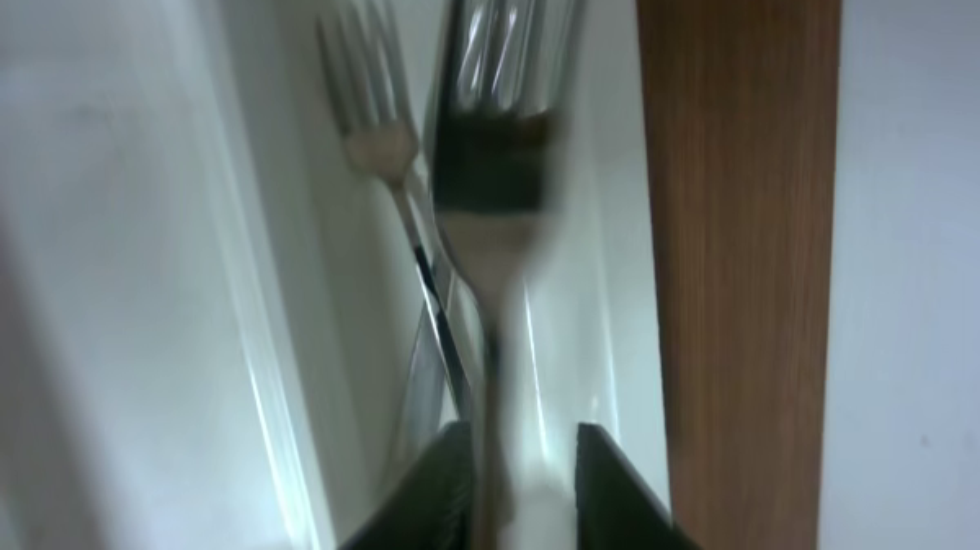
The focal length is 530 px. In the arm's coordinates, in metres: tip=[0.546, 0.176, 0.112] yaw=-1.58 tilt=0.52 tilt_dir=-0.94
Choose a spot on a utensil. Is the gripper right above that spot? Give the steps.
Utensil: pixel (368, 98)
Spot straight below the gripper: (391, 310)
Gap right in the image ~ -0.007 m
Gap up in the image ~ 0.077 m
Image right, in the arm's axes = (cos(yaw), sin(yaw)) = (cos(-1.58), sin(-1.58)) = (-0.009, -1.000)
Image up, in the arm's axes = (-sin(yaw), cos(yaw)) = (1.000, -0.009)
Move = gap right * image right + gap up * image up = -0.007 * (-0.009, -1.000) + 0.077 * (1.000, -0.009) = (0.077, 0.006) m
Target = tip + move = (0.546, 0.176) + (0.077, 0.006) = (0.623, 0.182) m
Length of the move = sqrt(0.077**2 + 0.006**2) = 0.077 m
Lined up (within 0.02 m)? 0.077 >= 0.02, so no
